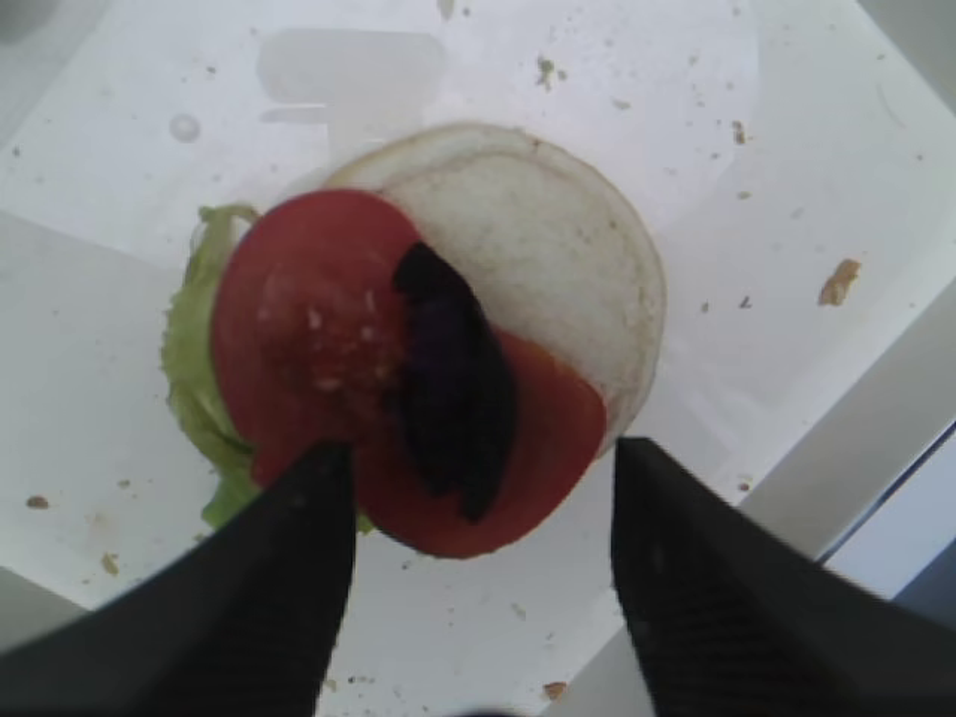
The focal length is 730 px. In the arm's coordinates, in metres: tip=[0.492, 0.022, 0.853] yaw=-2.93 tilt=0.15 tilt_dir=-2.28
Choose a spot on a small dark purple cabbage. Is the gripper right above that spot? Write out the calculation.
Small dark purple cabbage: at (456, 386)
Where the gripper would land: (471, 440)
Gap right in the picture ≈ -0.003 m
Gap up in the picture ≈ 0.011 m
Picture right, in the arm's axes = (cos(yaw), sin(yaw)) = (cos(-2.93), sin(-2.93)) = (-0.978, -0.210)
Picture up, in the arm's axes = (-sin(yaw), cos(yaw)) = (0.210, -0.978)
Move = gap right × picture right + gap up × picture up = -0.003 × (-0.978, -0.210) + 0.011 × (0.210, -0.978) = (0.005, -0.010) m
New position = tip + move = (0.492, 0.022) + (0.005, -0.010) = (0.497, 0.012) m
Length of the move = √(0.005² + (-0.010)²) = 0.011 m
Lined up (within 0.02 m)? 0.011 < 0.02, so yes
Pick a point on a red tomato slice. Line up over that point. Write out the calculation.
Red tomato slice: at (308, 342)
Where the gripper would land: (471, 440)
Gap right in the picture ≈ -0.031 m
Gap up in the picture ≈ 0.018 m
Picture right, in the arm's axes = (cos(yaw), sin(yaw)) = (cos(-2.93), sin(-2.93)) = (-0.978, -0.210)
Picture up, in the arm's axes = (-sin(yaw), cos(yaw)) = (0.210, -0.978)
Move = gap right × picture right + gap up × picture up = -0.031 × (-0.978, -0.210) + 0.018 × (0.210, -0.978) = (0.034, -0.011) m
New position = tip + move = (0.492, 0.022) + (0.034, -0.011) = (0.526, 0.011) m
Length of the move = √(0.034² + (-0.011)²) = 0.036 m
Lined up already (within 0.02 m)? 0.036 ≥ 0.02, so no
